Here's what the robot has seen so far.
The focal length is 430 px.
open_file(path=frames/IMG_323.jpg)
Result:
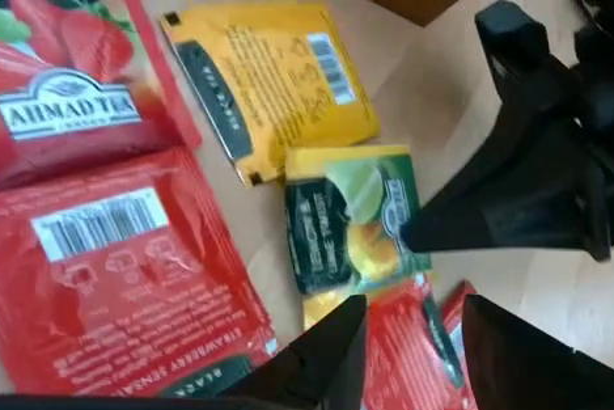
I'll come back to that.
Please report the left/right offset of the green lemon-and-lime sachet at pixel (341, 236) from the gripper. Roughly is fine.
2 cm left

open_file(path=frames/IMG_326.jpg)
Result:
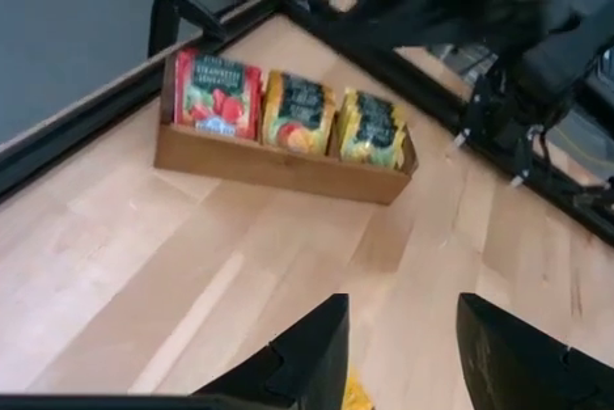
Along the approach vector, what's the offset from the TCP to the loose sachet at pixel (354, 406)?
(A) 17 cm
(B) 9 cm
(A) 17 cm

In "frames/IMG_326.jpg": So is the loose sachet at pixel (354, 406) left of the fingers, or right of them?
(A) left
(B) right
(A) left

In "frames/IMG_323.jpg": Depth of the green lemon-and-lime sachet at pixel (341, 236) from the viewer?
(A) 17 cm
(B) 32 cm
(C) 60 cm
(A) 17 cm

